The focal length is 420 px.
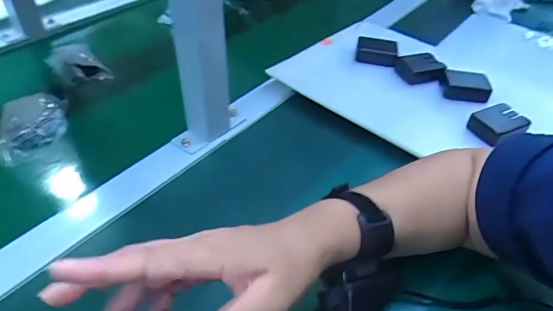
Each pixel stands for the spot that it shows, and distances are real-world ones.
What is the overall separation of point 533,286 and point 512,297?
0.026 m

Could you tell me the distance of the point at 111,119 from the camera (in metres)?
0.706

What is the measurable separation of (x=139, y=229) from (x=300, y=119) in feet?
0.765

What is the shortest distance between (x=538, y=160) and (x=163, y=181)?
14.01 inches

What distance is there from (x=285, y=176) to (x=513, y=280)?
0.278 m

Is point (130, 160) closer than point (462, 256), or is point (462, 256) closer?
point (462, 256)

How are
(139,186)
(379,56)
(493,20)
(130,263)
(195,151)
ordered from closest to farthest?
(130,263) < (139,186) < (195,151) < (379,56) < (493,20)

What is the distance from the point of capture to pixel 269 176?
54.9 cm

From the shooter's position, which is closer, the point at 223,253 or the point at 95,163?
the point at 223,253

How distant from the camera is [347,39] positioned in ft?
2.132

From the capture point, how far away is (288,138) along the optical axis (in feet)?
1.745

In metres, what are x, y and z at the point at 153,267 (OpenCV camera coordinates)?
(-0.067, 0.061, 0.227)

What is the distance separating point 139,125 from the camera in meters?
0.742

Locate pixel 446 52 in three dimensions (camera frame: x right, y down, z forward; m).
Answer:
(0.285, -0.174, 0.699)

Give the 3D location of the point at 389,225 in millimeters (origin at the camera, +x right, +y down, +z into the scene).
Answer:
(86, 53, 317)

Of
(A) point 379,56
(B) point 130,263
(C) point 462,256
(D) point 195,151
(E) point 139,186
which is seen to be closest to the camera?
(B) point 130,263

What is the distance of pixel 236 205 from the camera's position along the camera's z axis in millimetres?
540

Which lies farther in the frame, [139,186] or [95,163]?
[95,163]

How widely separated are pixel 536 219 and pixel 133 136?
64.1 centimetres

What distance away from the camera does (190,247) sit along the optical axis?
23.5 centimetres

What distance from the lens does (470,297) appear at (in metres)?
0.378

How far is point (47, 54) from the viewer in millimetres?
696

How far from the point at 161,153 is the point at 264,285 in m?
0.322
